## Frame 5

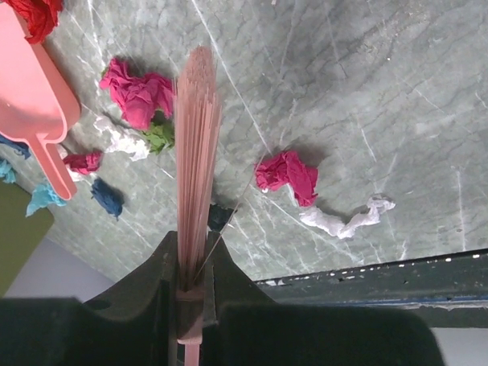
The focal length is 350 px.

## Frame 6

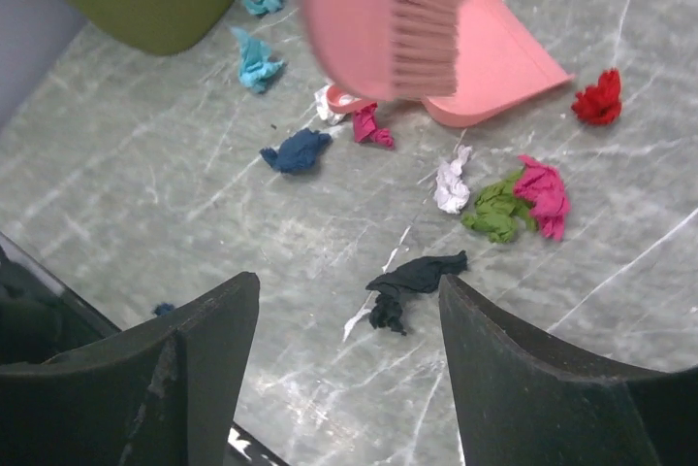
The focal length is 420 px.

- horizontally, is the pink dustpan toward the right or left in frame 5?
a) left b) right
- a
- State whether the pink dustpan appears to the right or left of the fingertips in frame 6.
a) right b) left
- a
